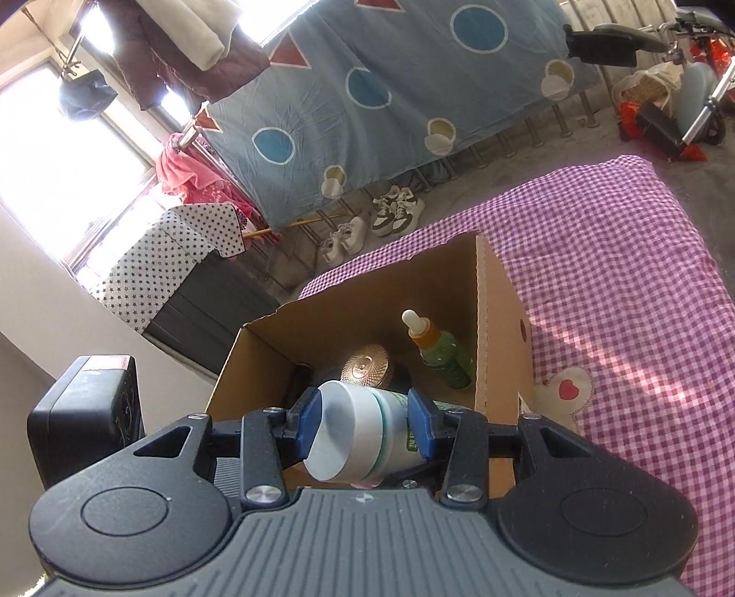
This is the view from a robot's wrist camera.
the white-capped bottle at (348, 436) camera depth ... 12.4 cm
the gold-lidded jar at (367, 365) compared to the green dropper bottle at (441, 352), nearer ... the green dropper bottle
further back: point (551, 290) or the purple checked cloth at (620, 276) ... point (551, 290)
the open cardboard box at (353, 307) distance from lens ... 30.6 cm
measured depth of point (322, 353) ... 38.7 cm
